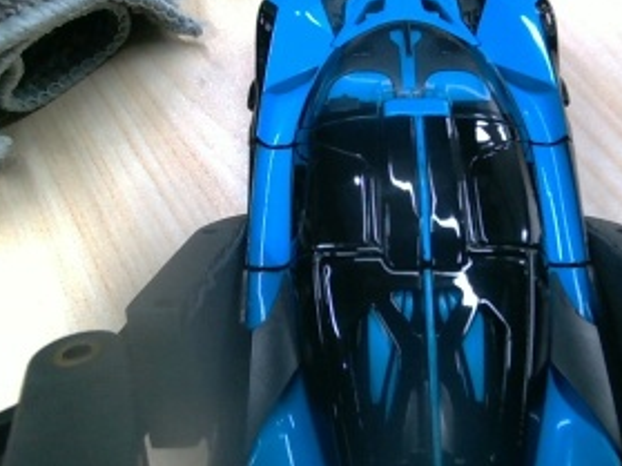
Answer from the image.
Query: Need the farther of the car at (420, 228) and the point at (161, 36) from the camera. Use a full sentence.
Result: Of the two, the car at (420, 228) and the point at (161, 36), the farther is the point at (161, 36).
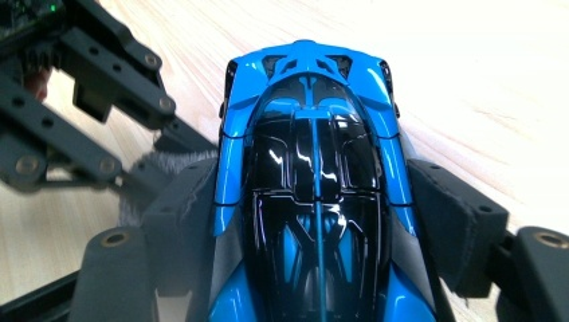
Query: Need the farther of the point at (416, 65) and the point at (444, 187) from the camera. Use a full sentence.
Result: Of the two, the point at (416, 65) and the point at (444, 187), the farther is the point at (416, 65).
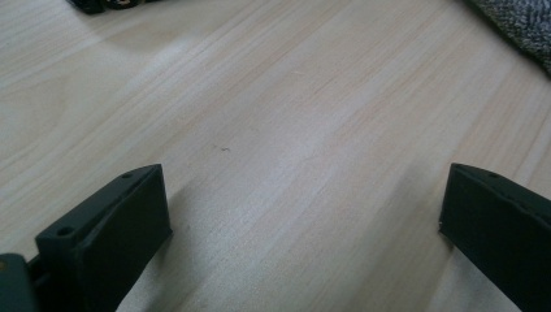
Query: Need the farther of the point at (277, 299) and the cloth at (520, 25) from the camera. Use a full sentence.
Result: Of the two, the point at (277, 299) and the cloth at (520, 25), the farther is the cloth at (520, 25).
